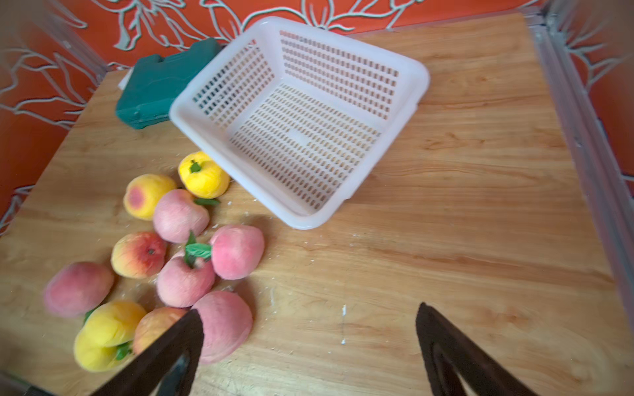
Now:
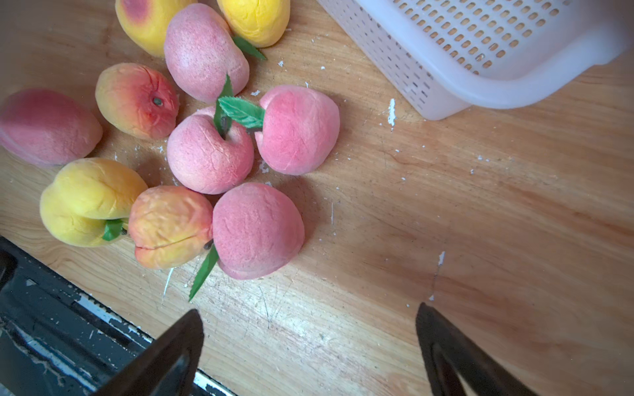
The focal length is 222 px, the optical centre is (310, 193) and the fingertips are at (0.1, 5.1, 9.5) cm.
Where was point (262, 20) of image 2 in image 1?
[210, 188]
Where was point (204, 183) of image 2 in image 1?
[181, 301]
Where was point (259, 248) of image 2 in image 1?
[214, 336]
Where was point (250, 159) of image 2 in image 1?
[211, 275]
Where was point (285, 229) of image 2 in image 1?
[231, 319]
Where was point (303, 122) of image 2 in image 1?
[232, 249]
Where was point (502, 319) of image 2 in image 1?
[389, 344]
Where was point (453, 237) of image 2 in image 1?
[348, 293]
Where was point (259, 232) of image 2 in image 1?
[212, 325]
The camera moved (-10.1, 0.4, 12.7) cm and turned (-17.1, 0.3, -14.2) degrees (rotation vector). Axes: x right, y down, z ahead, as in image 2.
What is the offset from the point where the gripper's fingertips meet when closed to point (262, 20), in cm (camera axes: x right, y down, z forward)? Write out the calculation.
Match in image 1: (210, 188)
Lens distortion: small, but non-square pixels can throw off triangulation
Depth ~ 22.0 cm
Right of the camera ~ -4.8 cm
Down from the camera ~ -16.0 cm
From the fingertips = (right, down, depth) - fingertips = (-4.8, -16.0, 22.0) - (0.1, 5.1, 9.5) = (-4.9, -21.1, 12.5) cm
Would the fingertips close on that exact spot? no
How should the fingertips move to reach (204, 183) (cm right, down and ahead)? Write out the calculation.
Match in image 1: (181, 301)
Lens distortion: small
With the camera's turn undone = (181, 301) rotated by (17.1, -0.3, 14.2) degrees = (176, 197)
Parallax in x = 176 - 204 = -28 px
Pixels from centre = 176 - 310 = -134 px
Depth = (focal length * move right - pixels from centre * move ahead) / parallax = (222 * (-10.1) - (-134) * 12.7) / (-28) = (-2242.2 - (-1701.8)) / (-28) = -540.4 / (-28) = 19.3 cm
Right of the camera = (x - centre x) * depth / focal length = (204 - 310) * 19.3 / 222 = -9.2 cm
Down from the camera = (y - centre y) * depth / focal length = (183 - 193) * 19.3 / 222 = -0.9 cm
From the fingertips = (right, down, depth) - fingertips = (-9.2, -0.9, 19.3) - (0.1, 5.1, 9.5) = (-9.3, -6.0, 9.8) cm
Would the fingertips close on that exact spot? no
